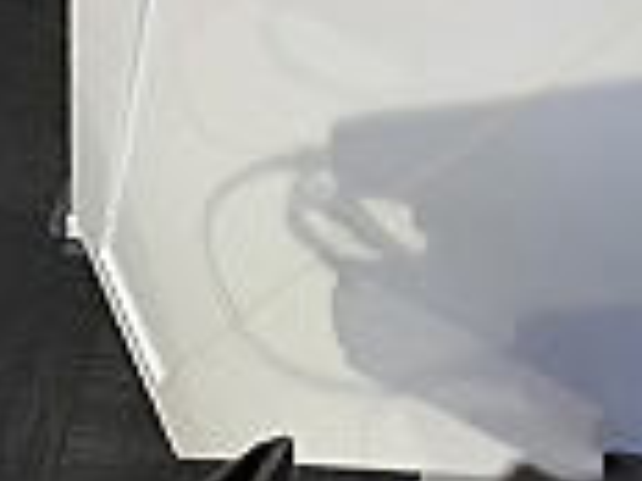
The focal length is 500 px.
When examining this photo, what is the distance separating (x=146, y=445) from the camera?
30.38 inches

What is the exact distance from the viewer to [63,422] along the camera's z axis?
73.8 cm

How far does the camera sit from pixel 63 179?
869 millimetres

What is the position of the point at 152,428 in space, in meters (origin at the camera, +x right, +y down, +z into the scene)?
(-0.263, 0.295, 0.786)

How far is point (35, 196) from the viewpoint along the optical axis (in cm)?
83.7

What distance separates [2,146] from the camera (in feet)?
2.767

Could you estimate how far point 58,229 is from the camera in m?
0.827

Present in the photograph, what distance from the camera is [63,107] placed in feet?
3.003

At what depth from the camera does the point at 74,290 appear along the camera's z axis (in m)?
0.812

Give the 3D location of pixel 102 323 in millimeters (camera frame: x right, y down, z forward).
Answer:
(-347, 133, 810)

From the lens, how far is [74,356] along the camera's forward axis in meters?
0.777

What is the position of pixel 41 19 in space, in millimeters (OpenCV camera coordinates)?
(-515, -409, 956)
